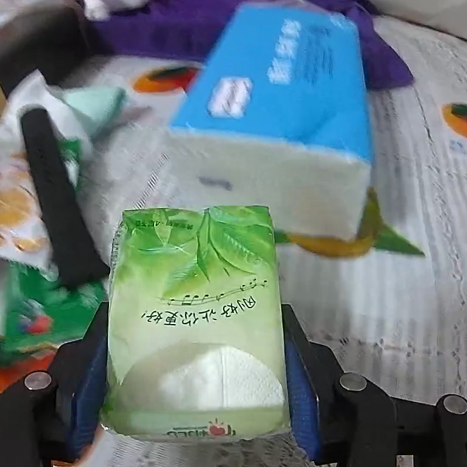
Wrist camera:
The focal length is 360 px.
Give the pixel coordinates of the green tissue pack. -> (197, 320)
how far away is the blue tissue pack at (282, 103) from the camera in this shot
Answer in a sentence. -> In camera coordinates, the blue tissue pack at (282, 103) has a depth of 14.5 cm.
